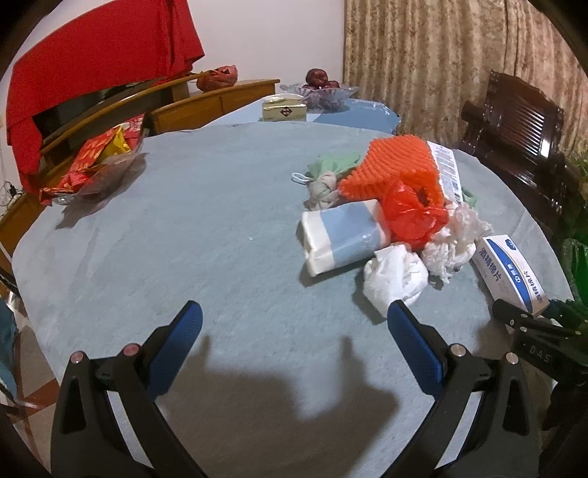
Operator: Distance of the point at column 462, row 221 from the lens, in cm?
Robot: 14.9 cm
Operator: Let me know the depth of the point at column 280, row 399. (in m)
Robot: 0.125 m
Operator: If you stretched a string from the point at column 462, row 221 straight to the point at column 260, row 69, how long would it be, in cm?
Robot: 193.9 cm
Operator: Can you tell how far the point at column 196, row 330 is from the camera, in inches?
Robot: 3.9 in
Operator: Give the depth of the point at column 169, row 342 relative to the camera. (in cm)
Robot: 7.4 cm
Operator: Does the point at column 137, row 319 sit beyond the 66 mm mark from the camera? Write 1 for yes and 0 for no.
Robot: 1
